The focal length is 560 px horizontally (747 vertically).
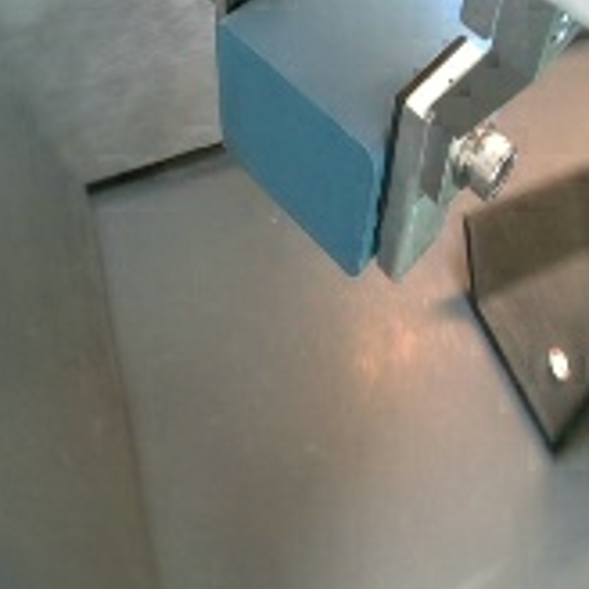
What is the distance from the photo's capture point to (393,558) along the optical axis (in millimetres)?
272

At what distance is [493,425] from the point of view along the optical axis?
30.6cm

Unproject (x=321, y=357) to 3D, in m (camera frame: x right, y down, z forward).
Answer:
(0.015, 0.026, 0.320)

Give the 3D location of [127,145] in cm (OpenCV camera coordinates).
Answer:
(-10.9, -7.3, 36.4)

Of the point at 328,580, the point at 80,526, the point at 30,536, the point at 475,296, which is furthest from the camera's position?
the point at 475,296

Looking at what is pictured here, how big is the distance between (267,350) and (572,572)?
0.175 meters

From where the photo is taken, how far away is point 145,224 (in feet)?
1.173

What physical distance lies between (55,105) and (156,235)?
0.088 metres

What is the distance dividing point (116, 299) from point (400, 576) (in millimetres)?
193

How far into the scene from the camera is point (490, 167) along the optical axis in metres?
0.108

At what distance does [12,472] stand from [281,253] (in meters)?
0.182

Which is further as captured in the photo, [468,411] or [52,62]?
[52,62]

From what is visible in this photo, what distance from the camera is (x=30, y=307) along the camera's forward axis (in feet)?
0.889

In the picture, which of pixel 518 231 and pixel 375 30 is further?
pixel 518 231

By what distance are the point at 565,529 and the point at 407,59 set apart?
0.225 metres

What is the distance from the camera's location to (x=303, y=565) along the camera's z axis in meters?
0.268

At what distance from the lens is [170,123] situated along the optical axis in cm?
37.0

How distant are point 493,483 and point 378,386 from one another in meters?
0.069

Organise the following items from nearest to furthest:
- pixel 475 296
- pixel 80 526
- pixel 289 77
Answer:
1. pixel 289 77
2. pixel 80 526
3. pixel 475 296

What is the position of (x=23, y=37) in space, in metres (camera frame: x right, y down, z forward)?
(-0.167, -0.119, 0.338)

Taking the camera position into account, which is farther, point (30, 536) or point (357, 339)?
point (357, 339)

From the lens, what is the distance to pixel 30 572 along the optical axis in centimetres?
20.9

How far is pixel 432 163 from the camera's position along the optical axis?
4.39 inches
